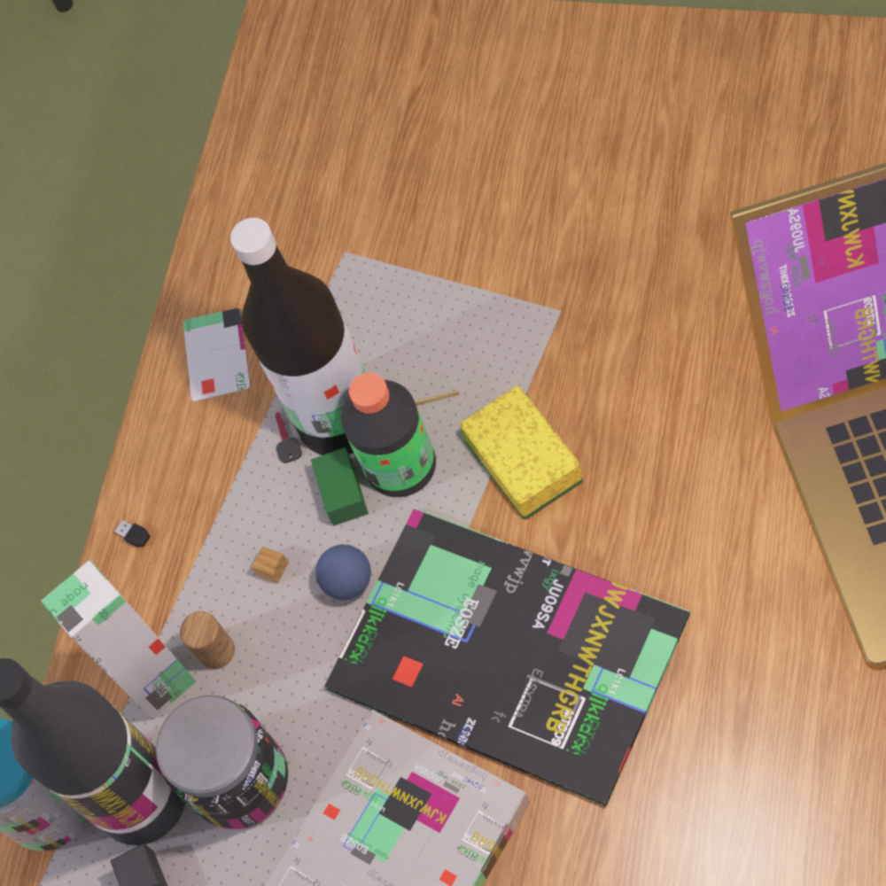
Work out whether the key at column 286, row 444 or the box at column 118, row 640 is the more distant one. The key
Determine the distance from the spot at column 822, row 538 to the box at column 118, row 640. 0.56 m
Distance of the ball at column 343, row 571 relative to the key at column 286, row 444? 0.16 m
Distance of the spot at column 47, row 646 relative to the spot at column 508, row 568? 1.08 m
